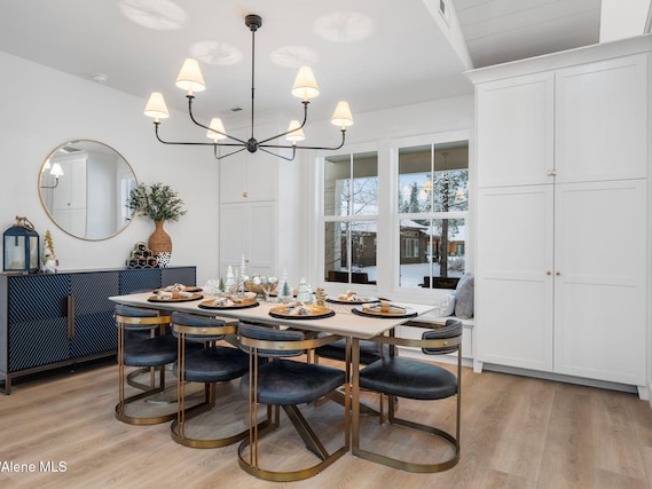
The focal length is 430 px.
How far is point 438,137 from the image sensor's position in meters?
4.80

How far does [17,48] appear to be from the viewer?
11.6 ft

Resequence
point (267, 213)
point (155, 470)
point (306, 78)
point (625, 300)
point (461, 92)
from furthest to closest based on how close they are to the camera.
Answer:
point (267, 213), point (461, 92), point (625, 300), point (306, 78), point (155, 470)

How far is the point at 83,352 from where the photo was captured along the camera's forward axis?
380cm

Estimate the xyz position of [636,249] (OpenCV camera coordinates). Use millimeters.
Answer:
(2419, 36, 3392)

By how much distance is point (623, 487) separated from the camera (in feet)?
7.00

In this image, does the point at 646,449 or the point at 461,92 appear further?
the point at 461,92

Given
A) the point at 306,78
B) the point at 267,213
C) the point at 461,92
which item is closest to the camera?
the point at 306,78

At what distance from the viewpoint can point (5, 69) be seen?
11.9ft

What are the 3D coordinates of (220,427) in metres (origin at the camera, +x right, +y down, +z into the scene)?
(-0.68, 1.17, 2.72)

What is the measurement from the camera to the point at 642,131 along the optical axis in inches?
133

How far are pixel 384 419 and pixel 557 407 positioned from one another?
53.4 inches

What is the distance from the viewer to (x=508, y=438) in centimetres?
265

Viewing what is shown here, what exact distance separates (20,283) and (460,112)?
448cm

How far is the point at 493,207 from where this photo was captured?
3933 mm

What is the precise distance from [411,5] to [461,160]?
2.14 meters

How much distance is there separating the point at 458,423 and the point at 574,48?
3381mm

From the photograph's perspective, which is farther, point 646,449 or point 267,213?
point 267,213

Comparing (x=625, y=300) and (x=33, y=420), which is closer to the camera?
(x=33, y=420)

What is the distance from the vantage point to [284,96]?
4.70 m

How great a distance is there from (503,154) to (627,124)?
91 centimetres

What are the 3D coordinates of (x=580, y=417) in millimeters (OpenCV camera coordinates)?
(1757, 1197, 2998)

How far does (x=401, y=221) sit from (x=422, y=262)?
1.79 ft
